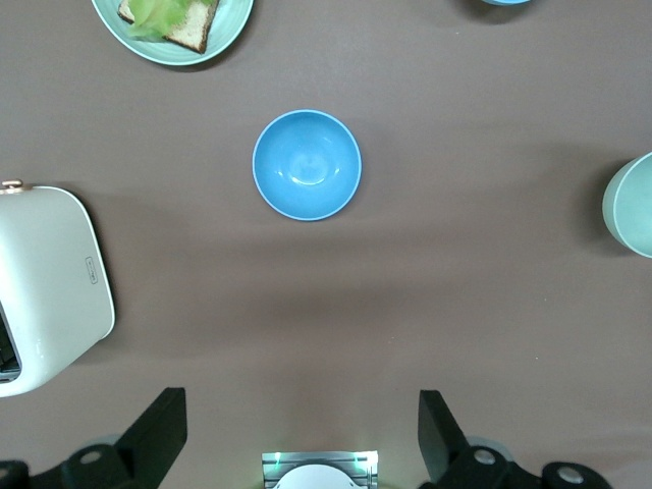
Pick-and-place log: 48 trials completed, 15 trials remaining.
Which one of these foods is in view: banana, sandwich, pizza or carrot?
Sandwich
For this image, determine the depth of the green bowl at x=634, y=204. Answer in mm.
529 mm
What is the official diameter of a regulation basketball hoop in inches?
18 inches
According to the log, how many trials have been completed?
The log states that 48 trials have been completed.
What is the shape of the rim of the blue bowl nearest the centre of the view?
The rim of the bowl is circular.
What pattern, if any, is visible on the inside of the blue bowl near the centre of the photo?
None; it is plain blue
